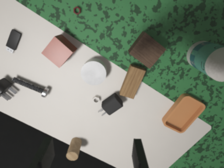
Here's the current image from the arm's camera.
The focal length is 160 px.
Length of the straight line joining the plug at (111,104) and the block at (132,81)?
Around 2.7 inches.
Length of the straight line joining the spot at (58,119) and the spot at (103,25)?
Around 10.0 inches.
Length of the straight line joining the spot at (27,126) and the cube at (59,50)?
Around 24.2 inches.
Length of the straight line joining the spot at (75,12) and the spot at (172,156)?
Around 17.3 inches.
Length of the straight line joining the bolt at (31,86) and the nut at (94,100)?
Around 5.6 inches.
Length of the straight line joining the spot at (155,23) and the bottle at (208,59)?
Around 4.7 inches.
